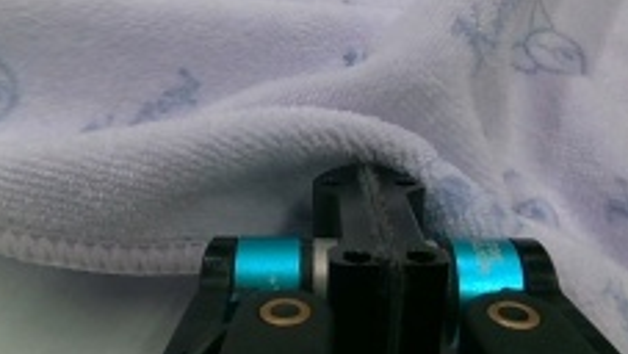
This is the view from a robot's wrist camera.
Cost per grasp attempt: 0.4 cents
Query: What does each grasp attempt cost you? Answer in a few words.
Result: 0.4 cents
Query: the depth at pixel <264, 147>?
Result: About 93 millimetres
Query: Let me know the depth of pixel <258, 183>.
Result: About 97 millimetres
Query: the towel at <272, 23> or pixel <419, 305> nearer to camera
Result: Pixel <419, 305>
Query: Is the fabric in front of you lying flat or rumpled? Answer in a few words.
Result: Rumpled, with raised folds.
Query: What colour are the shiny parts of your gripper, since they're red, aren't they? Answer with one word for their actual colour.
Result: Blue
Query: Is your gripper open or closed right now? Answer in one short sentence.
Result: My gripper is closed.
